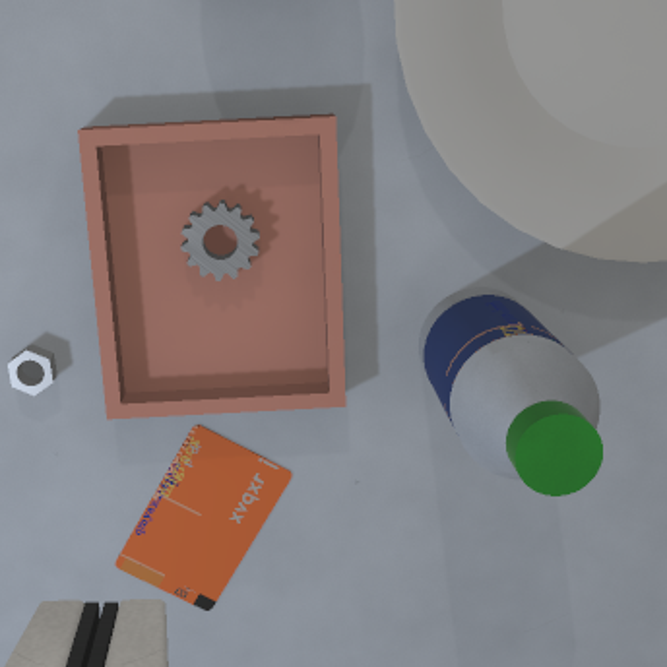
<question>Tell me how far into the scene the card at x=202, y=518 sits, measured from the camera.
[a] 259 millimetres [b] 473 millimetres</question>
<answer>[b]</answer>
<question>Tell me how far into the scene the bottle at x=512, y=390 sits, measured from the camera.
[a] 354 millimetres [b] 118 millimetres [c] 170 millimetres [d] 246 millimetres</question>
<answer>[a]</answer>
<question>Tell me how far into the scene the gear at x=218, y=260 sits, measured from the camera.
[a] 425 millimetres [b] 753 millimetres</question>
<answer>[a]</answer>
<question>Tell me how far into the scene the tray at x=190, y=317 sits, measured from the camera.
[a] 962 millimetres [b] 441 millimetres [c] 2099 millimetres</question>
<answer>[b]</answer>
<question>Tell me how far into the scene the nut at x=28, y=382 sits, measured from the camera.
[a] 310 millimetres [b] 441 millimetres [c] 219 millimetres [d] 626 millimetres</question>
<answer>[b]</answer>
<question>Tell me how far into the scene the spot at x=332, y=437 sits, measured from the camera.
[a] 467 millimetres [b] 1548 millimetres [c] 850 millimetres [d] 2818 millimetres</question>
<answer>[a]</answer>
